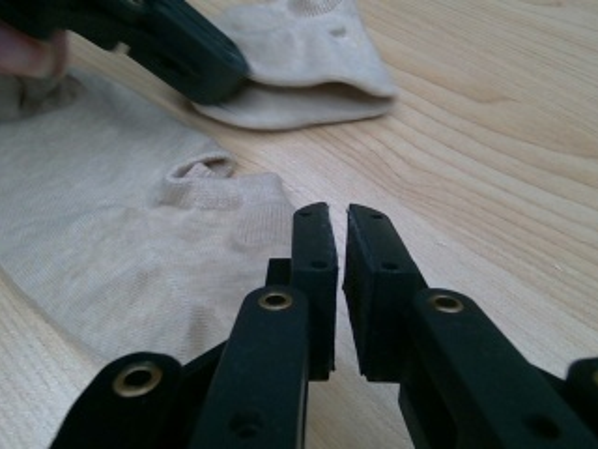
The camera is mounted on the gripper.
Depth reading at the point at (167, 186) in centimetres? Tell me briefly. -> Roughly 15 cm from the viewpoint.
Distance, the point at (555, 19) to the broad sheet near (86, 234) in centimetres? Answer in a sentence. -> It comes to 26 cm.
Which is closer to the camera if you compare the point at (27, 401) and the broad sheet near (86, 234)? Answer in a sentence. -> That's the point at (27, 401).
